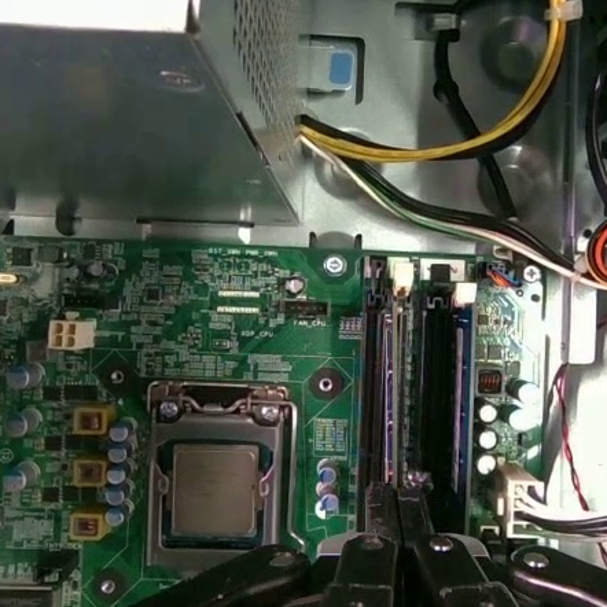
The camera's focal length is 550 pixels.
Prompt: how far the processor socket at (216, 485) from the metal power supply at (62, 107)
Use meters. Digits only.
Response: 0.145

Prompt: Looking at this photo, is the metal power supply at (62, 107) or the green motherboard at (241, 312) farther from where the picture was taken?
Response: green motherboard

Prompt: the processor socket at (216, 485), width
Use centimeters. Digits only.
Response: 3.1

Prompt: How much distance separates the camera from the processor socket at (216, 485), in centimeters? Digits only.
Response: 19.1

